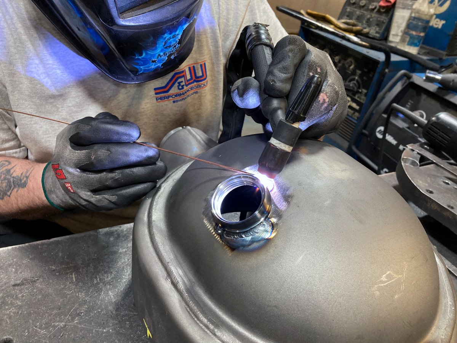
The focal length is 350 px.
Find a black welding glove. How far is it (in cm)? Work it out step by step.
Position in the image: (100, 165)
Opposite edges: (42, 178), (158, 153)
Apparent size = sqrt((158 - 42)**2 + (178 - 153)**2) = 119 px
Physical size ~ 17.4 cm
Distance = focal length * physical size / apparent size = 350 * 17.4 / 119 = 51.2 cm
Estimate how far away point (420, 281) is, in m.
0.366
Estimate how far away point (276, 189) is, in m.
0.398
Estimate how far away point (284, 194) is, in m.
0.391
